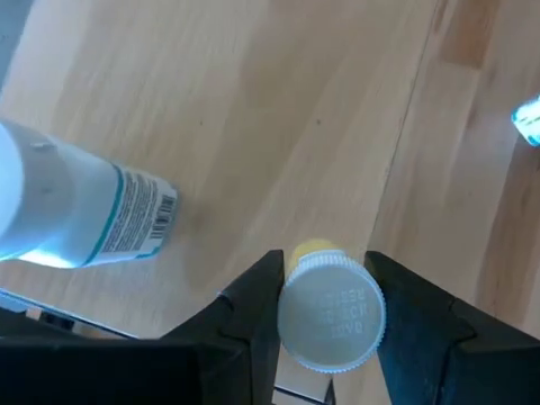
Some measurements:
1. Fingertips: closer than 7 cm to the yellow bottle seen at (327, 309)?
yes
